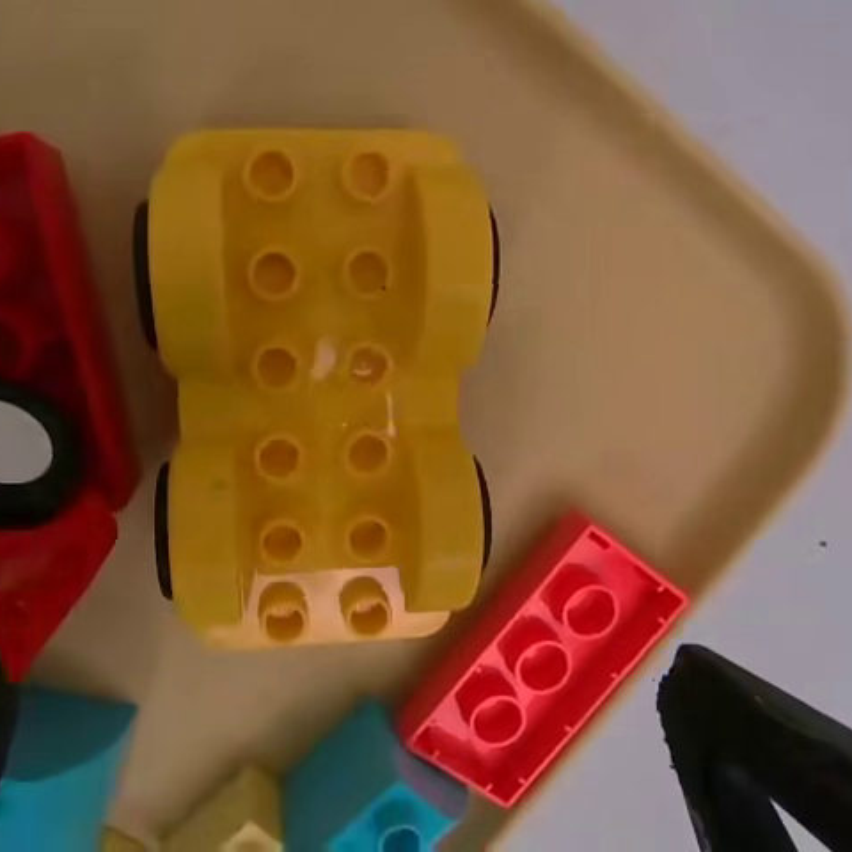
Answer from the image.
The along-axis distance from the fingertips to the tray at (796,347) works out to 0.078 m.
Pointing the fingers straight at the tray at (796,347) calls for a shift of 0.105 m right and 0.022 m up.
